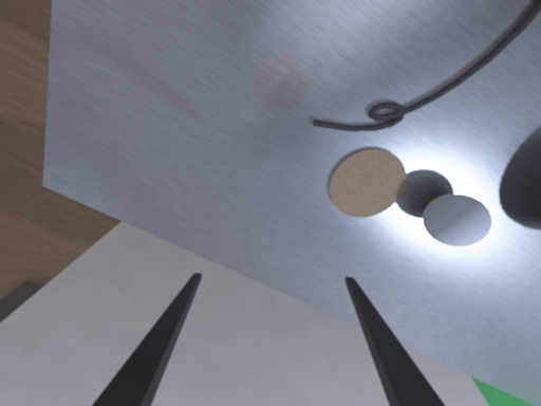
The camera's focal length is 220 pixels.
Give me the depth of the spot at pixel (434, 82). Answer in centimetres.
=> 21.6 centimetres or so.
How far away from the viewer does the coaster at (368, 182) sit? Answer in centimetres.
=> Roughly 26.5 centimetres from the viewpoint.
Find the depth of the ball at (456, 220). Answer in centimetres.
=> Estimated at 22.8 centimetres.
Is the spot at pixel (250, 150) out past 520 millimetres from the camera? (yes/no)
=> No.
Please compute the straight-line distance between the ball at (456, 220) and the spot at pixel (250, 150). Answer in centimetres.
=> Roughly 23.6 centimetres in a straight line.
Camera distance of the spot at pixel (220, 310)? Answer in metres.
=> It's roughly 0.599 metres from the lens.
